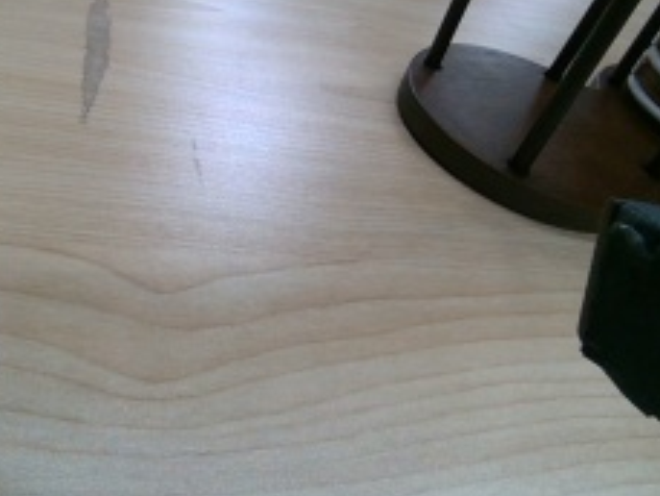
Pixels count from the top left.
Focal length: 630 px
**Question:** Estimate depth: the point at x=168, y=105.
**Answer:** 20.7 cm

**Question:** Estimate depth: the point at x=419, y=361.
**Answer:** 16.6 cm

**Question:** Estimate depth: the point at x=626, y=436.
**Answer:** 17.3 cm

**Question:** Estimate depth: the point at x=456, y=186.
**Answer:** 23.0 cm

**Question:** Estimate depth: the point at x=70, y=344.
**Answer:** 13.2 cm

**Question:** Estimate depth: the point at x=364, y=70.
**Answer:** 27.2 cm

